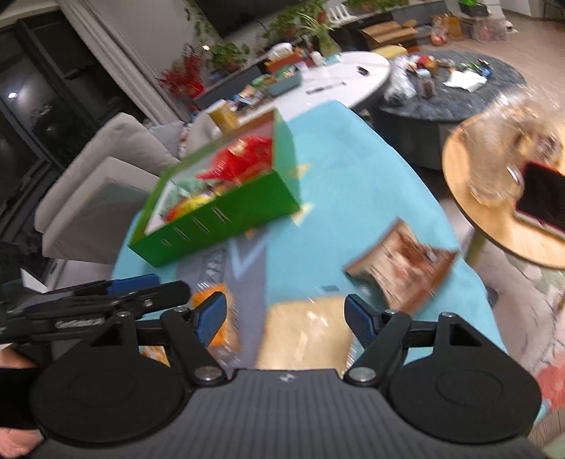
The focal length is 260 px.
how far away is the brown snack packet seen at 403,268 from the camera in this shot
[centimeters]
The camera is 19.7cm from the brown snack packet seen at 403,268.
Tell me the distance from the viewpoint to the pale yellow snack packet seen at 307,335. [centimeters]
Roughly 18.3cm.
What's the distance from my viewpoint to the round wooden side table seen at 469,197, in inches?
Estimated at 12.5in.
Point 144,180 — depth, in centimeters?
Its depth is about 61.0cm.
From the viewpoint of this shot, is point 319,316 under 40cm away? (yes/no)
Yes.
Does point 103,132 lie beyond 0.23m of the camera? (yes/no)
Yes.
